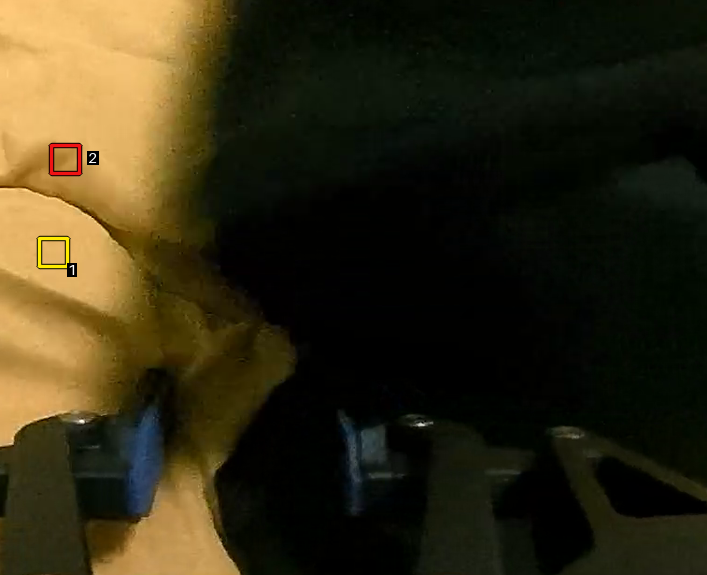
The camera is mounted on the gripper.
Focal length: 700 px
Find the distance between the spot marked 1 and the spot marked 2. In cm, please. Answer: About 3.3 centimeters apart.
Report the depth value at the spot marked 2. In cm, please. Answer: 17.1 centimeters from the camera.
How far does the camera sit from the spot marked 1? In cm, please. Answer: Around 15.2 centimeters.
